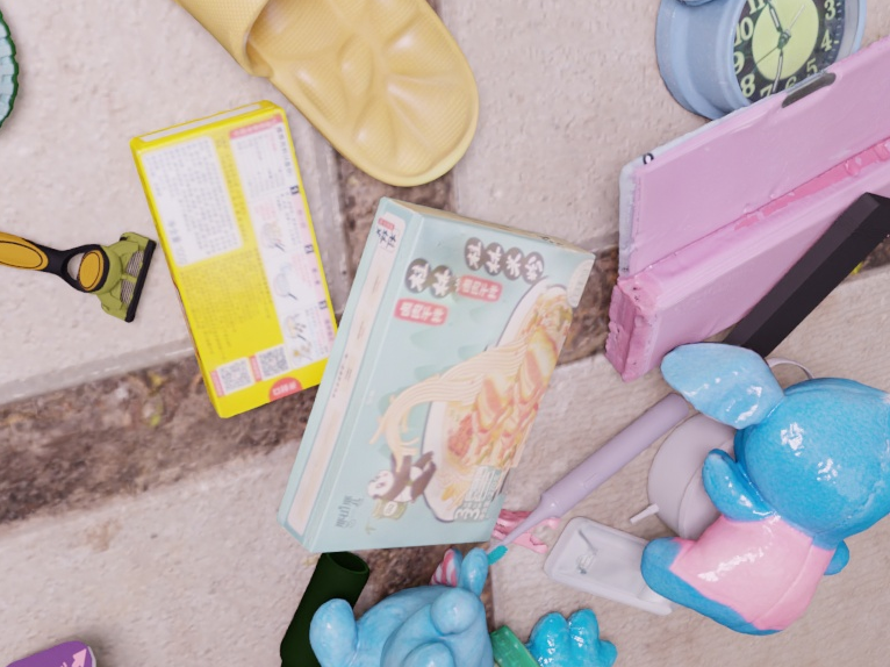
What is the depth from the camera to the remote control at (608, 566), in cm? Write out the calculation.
Opposite edges: (545, 561), (672, 607)
Physical size across the view ~ 9.8 cm
Size in the image = sqrt((672 - 545)**2 + (607 - 561)**2) = 135 px
Focal length ~ 1070 px
Depth = focal length * physical size / size in the image = 1070 * 9.8 / 135 = 77.7 cm
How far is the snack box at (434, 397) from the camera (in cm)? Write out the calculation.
Opposite edges: (485, 222), (378, 550)
Physical size across the view ~ 19.7 cm
Size in the image = sqrt((485 - 378)**2 + (550 - 222)**2) = 345 px
Depth = focal length * physical size / size in the image = 1070 * 19.7 / 345 = 61.1 cm
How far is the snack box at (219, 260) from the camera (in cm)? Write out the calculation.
Opposite edges: (201, 118), (285, 396)
Physical size across the view ~ 15.0 cm
Size in the image = sqrt((285 - 201)**2 + (396 - 118)**2) = 290 px
Depth = focal length * physical size / size in the image = 1070 * 15.0 / 290 = 55.3 cm
